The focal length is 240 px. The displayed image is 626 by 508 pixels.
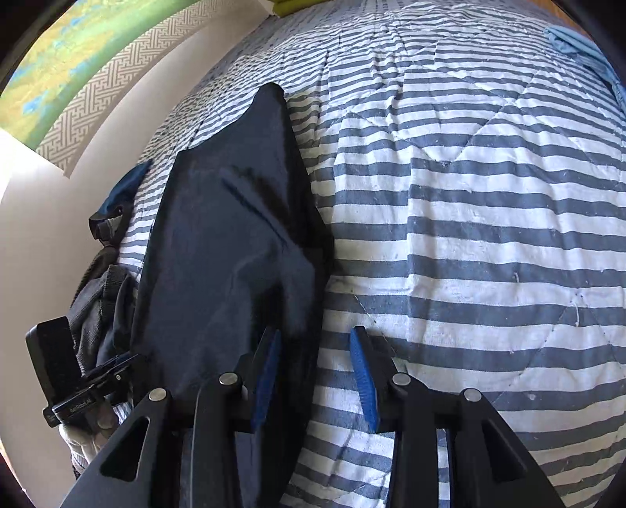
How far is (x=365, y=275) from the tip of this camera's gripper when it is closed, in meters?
0.043

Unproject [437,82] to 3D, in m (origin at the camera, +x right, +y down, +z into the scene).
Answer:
(0.111, -0.177, 0.151)

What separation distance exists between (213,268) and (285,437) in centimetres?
13.3

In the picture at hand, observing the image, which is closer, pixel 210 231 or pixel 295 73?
pixel 210 231

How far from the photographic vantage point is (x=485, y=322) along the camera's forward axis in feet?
0.300

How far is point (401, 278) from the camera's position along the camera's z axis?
0.390 feet

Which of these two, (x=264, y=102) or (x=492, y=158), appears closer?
(x=492, y=158)

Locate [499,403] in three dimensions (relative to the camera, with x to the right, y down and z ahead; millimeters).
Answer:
(83, 59, 75)

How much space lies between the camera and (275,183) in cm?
16.5

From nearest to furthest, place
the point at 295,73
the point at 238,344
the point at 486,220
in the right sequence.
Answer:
the point at 486,220, the point at 238,344, the point at 295,73

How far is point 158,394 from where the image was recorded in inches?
2.44

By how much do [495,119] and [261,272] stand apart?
0.207m

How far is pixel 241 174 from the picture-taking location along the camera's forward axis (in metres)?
0.183

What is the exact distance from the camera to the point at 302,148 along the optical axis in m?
0.192

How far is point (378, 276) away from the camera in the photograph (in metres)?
0.126

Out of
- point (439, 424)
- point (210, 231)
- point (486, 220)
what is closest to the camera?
point (439, 424)

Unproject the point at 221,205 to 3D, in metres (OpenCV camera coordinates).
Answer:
(-0.083, -0.059, 0.193)

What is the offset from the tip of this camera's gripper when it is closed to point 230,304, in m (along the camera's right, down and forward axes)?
(-0.061, -0.015, 0.030)

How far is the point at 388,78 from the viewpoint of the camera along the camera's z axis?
0.180 meters

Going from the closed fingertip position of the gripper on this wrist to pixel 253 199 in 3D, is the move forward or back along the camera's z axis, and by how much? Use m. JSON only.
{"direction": "forward", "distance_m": 0.037}

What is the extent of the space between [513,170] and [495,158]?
0.051 feet

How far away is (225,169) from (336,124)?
0.108 metres

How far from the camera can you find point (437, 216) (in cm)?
11.9

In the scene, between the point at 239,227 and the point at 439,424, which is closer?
the point at 439,424

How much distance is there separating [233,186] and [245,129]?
8.2 cm

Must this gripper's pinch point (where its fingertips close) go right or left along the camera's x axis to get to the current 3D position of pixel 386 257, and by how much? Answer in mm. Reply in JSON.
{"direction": "right", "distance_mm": 36}

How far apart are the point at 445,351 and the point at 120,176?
85.3cm
